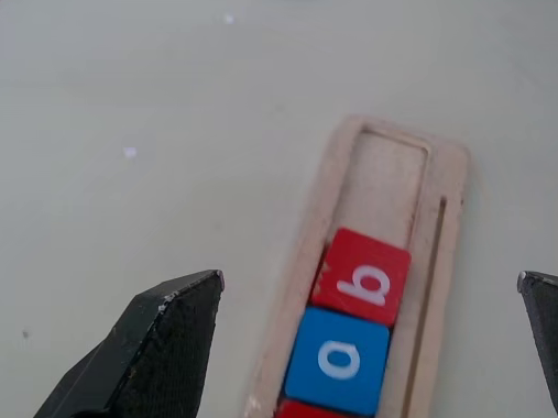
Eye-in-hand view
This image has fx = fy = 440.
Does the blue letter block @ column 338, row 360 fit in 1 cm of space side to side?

no

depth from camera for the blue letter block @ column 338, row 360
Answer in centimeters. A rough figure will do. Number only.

14

